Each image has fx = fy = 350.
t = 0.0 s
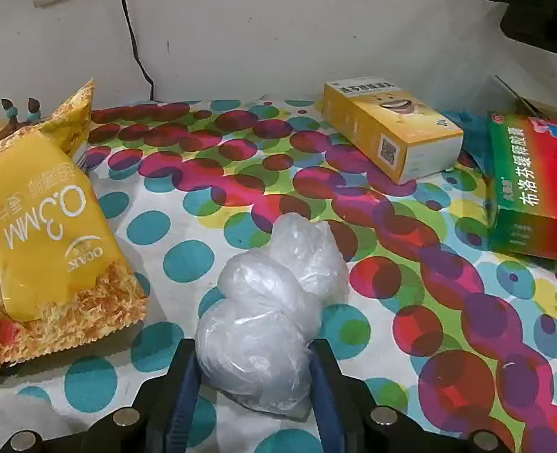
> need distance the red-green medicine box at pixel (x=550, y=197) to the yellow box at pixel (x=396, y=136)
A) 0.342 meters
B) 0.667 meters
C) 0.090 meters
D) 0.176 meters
C
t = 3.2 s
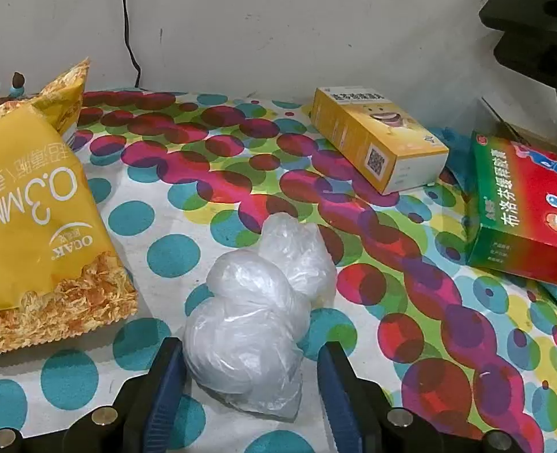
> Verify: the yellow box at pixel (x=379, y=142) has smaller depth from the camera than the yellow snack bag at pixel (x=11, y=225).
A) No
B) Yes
A
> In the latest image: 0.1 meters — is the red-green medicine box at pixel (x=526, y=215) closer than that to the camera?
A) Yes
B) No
B
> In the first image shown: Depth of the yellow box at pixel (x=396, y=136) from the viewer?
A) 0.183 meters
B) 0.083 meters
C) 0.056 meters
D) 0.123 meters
A
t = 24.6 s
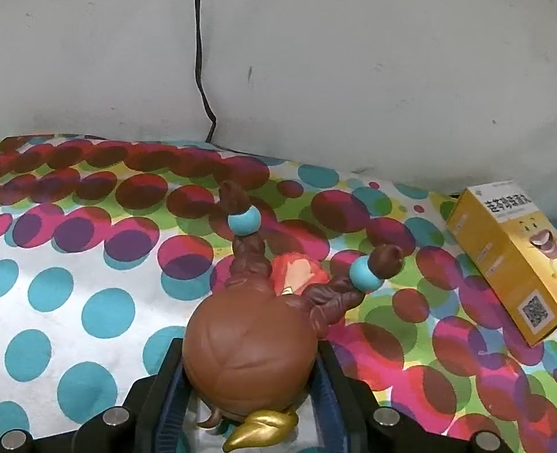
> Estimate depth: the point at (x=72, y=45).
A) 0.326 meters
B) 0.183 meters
B
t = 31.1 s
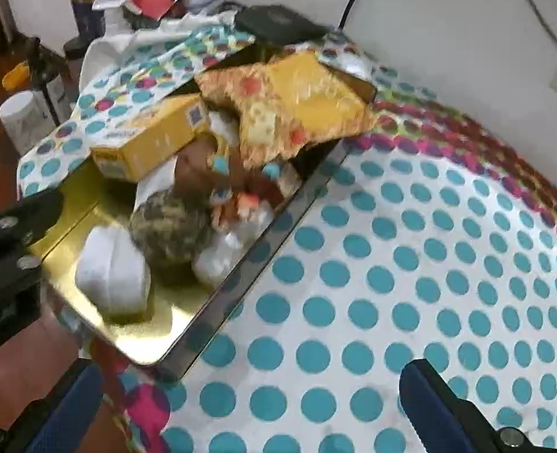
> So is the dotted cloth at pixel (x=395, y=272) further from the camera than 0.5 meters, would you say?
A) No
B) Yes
A
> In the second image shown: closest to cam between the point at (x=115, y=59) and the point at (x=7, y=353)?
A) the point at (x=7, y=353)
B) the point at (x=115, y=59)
A
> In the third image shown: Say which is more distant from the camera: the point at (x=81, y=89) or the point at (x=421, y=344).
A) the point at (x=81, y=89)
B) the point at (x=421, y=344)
A
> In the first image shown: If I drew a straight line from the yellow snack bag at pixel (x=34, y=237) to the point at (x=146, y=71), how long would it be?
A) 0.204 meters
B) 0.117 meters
A
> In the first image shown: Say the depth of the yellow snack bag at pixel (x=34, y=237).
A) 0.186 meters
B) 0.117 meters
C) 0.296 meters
B
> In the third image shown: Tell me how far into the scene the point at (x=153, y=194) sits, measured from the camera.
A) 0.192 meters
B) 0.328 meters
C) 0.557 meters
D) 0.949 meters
A
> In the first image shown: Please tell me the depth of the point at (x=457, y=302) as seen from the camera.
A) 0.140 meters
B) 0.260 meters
A
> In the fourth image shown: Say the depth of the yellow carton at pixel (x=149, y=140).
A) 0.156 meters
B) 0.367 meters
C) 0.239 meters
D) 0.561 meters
C
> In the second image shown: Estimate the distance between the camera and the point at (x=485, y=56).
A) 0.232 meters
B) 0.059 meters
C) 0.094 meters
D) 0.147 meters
A
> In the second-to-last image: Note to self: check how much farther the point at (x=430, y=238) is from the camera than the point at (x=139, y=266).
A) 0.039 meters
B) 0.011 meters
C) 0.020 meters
A
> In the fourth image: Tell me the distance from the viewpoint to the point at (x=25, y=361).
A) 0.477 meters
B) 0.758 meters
B
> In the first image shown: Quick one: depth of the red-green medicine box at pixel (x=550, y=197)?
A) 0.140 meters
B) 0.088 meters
A
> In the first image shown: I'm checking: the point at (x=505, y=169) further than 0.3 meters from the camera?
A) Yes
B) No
B
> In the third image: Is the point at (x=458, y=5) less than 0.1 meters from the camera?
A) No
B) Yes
A
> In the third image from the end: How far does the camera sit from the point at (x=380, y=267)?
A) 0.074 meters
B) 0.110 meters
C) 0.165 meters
C
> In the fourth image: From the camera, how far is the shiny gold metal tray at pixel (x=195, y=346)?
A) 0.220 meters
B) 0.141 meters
A
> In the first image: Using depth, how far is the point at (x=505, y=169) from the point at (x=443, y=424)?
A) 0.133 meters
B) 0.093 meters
A
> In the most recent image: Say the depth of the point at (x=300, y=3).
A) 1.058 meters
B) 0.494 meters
B
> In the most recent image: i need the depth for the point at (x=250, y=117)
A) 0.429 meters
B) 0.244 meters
B
